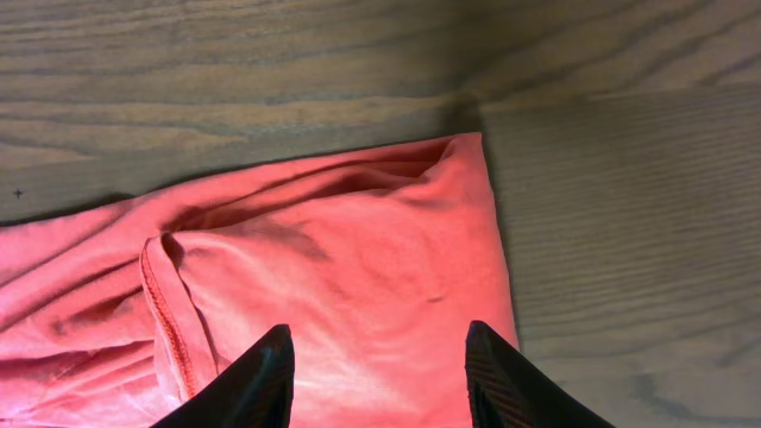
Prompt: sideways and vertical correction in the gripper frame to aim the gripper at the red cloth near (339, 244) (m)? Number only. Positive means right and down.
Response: [-0.024, 0.043]

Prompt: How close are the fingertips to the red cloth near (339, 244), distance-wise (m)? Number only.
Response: 0.142

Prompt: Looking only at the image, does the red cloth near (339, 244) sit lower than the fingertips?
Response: no

